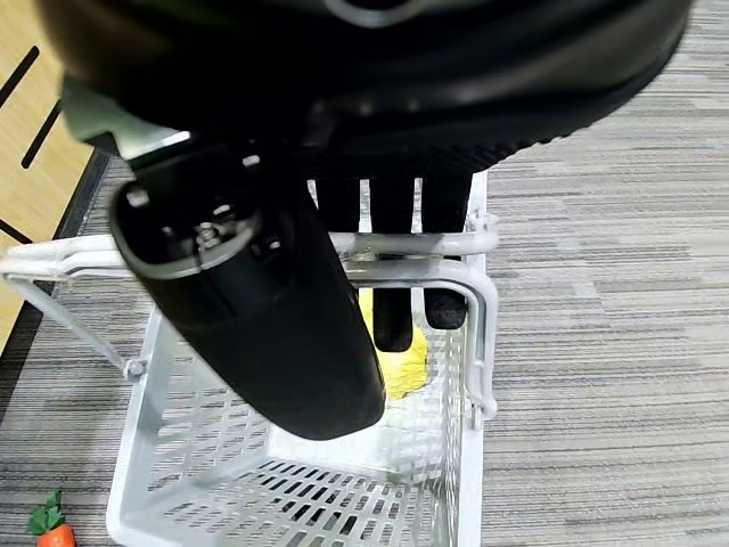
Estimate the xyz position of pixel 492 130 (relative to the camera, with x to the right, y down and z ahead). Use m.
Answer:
(0.020, -0.024, 0.054)

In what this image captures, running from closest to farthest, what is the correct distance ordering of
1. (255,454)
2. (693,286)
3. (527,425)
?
(255,454), (527,425), (693,286)

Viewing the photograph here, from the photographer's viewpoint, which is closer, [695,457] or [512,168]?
[695,457]

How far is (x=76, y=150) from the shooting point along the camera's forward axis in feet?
2.603

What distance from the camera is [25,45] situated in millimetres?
665

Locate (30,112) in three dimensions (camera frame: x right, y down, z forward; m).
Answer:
(-0.674, -0.346, 0.677)

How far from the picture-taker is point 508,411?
2.005 ft

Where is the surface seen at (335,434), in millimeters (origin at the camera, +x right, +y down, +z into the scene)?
(-10, 51, 116)

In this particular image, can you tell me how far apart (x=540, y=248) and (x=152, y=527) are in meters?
0.809

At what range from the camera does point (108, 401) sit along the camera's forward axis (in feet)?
2.048

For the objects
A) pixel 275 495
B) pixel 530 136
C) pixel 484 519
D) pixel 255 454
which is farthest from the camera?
pixel 484 519

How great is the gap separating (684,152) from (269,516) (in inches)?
49.60

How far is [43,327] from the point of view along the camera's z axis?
0.691 m

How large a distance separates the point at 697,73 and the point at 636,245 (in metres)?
0.811

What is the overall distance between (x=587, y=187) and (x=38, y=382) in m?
1.272

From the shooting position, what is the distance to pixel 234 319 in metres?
0.065

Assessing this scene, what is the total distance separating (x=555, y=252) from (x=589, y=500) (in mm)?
482

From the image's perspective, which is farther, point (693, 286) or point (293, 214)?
point (693, 286)

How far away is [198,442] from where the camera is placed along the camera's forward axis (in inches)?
12.58

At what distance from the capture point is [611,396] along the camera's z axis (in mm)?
621

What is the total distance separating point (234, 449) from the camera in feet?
1.197

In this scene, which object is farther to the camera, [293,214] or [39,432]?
[39,432]

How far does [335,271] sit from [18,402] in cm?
86.2
